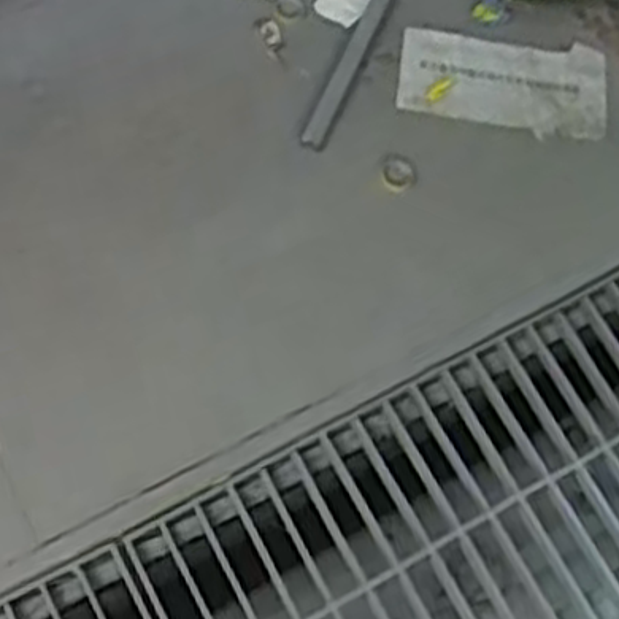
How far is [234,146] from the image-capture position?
1500 mm

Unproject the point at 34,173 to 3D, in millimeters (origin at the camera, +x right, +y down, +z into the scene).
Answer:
(-354, -174, 1452)

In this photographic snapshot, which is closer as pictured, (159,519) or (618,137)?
(159,519)

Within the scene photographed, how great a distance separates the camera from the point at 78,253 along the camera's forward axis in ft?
4.72

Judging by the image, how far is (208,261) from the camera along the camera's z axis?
145.5cm

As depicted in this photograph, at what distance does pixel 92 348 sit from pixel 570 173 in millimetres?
673

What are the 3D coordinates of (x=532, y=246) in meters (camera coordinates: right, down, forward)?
(0.285, -0.082, 1.487)

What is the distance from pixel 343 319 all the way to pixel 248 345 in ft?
0.41

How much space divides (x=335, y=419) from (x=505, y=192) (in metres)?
0.38

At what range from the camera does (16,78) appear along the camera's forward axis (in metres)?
1.46

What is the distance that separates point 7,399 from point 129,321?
0.17m

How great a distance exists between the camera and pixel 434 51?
159.9cm

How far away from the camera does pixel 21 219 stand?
1.43 meters

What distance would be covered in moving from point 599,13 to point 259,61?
0.51m

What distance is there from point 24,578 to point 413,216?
0.65 m

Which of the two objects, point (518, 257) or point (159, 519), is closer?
point (159, 519)

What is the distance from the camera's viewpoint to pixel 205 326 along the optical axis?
4.696 feet

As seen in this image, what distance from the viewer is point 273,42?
1.57 m

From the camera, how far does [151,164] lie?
1483 millimetres

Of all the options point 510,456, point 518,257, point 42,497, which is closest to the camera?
point 42,497

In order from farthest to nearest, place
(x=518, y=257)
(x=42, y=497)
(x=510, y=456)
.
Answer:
(x=510, y=456) → (x=518, y=257) → (x=42, y=497)

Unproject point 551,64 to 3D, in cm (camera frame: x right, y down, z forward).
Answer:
(34.5, -35.0, 162.9)
